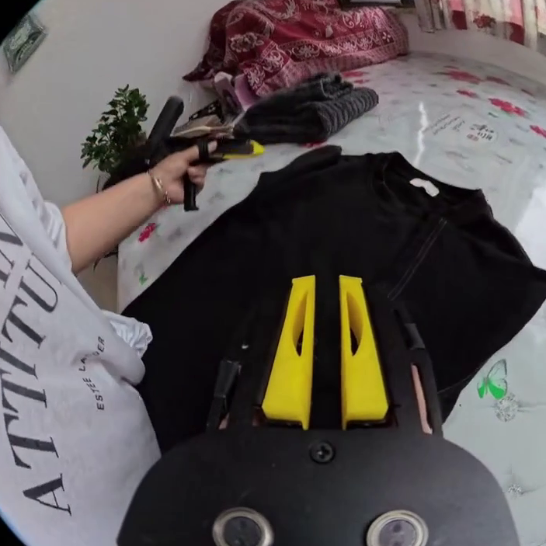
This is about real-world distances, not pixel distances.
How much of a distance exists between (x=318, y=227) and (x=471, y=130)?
0.515 m

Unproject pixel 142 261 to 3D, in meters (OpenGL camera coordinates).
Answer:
(-0.388, 0.037, -0.602)

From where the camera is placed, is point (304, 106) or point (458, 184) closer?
point (458, 184)

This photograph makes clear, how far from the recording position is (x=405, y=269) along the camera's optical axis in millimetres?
261

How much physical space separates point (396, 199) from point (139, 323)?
570mm

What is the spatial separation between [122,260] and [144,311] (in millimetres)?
345

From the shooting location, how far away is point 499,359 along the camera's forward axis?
153 mm

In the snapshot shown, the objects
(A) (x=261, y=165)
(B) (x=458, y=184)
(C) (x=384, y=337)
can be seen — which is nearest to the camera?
(C) (x=384, y=337)

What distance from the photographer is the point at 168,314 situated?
42.2cm

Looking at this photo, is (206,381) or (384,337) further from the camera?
(206,381)

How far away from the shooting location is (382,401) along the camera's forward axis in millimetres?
54

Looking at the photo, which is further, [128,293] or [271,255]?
[128,293]

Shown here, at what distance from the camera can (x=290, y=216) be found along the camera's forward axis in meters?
0.390

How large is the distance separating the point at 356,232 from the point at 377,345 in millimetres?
281

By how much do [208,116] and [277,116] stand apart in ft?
2.182

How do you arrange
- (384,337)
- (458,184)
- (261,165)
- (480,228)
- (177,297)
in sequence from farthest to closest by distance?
(261,165) > (177,297) > (458,184) > (480,228) > (384,337)

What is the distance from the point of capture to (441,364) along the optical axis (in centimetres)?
18.7

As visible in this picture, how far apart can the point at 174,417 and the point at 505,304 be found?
20.18 inches

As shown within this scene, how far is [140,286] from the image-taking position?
540 mm

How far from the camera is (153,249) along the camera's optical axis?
603 mm

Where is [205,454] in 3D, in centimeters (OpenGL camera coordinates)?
(-2.0, -4.6, -4.4)

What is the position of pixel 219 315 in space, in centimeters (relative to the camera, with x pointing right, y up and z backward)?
(-9.1, -7.0, -36.2)

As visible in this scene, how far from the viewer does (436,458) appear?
0.101ft
